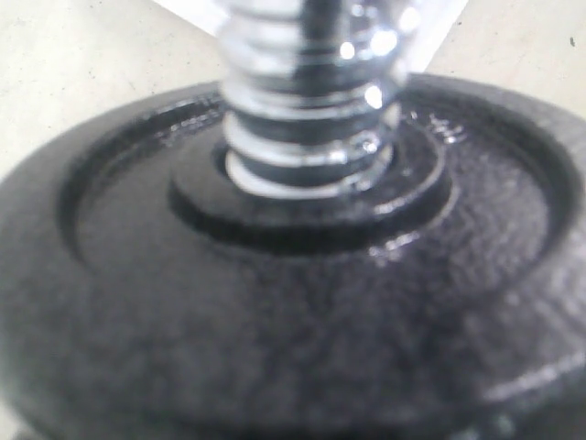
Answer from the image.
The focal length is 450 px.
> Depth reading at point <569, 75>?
22.8 centimetres
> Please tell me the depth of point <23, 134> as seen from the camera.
27.9 centimetres
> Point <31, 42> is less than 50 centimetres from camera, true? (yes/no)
Yes
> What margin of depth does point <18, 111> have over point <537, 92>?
5.0 centimetres
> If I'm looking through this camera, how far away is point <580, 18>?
23.0 centimetres
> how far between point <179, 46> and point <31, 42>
9.7 centimetres
